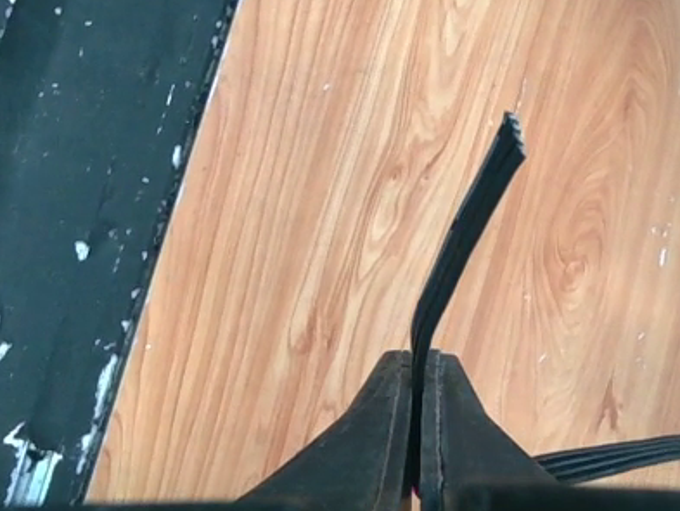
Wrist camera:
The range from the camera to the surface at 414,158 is 29 cm.
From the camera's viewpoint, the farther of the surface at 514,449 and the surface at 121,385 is the surface at 121,385.
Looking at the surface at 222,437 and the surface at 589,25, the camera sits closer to the surface at 222,437.
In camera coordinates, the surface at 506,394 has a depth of 30 cm.
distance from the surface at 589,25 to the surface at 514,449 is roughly 27 cm
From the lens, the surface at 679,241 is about 33 cm away.
